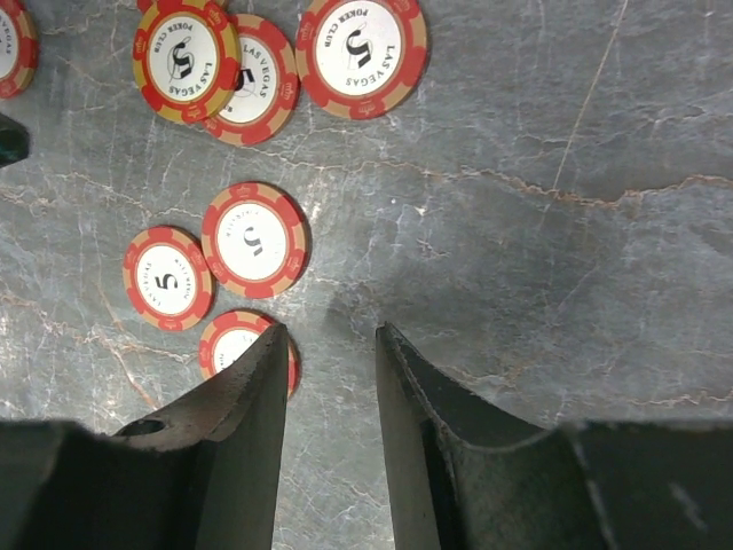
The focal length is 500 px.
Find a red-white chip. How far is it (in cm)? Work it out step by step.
Pixel: (255, 232)
Endpoints: (255, 182), (255, 298)
Size in the image = 298 - 182 = 116 px
Real size ≈ 4.0 cm
Depth = focal length * real size / size in the image = 500 * 4.0 / 116 = 17.2 cm
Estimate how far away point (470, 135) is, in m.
0.141
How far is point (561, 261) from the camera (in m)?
0.140
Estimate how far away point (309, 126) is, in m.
0.156
